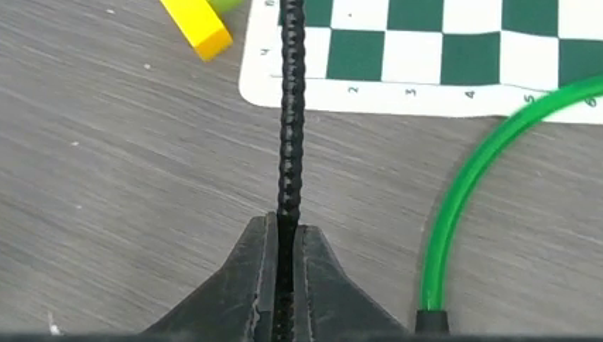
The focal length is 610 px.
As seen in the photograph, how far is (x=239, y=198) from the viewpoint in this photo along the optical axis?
0.393 meters

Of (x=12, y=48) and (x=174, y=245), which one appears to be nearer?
(x=174, y=245)

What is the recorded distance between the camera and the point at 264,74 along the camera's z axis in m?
0.412

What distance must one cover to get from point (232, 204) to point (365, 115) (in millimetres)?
103

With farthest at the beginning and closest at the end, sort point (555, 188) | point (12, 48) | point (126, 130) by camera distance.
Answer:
point (12, 48) > point (126, 130) > point (555, 188)

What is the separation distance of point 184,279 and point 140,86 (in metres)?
0.138

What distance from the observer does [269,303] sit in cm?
9.6

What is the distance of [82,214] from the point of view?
0.407m

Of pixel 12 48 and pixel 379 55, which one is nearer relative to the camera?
pixel 379 55

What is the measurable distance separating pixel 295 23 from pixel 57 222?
325 millimetres

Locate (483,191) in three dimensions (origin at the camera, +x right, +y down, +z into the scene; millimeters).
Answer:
(110, 12, 371)

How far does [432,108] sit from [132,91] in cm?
20.6

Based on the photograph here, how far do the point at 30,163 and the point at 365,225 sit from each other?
0.236 metres

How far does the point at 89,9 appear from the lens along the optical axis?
448mm

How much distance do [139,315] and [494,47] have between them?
28.4cm

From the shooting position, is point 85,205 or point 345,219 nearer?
point 345,219

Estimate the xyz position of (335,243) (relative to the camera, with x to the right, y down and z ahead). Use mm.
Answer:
(21, 45, 377)

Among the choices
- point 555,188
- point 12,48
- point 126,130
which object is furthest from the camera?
point 12,48

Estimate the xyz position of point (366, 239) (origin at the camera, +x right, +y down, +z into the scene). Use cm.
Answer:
(3.9, 4.2, 37.4)

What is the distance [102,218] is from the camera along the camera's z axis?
404 mm

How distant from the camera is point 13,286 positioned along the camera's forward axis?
40.1 centimetres

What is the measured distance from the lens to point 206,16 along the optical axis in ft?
1.320

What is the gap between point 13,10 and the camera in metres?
0.459
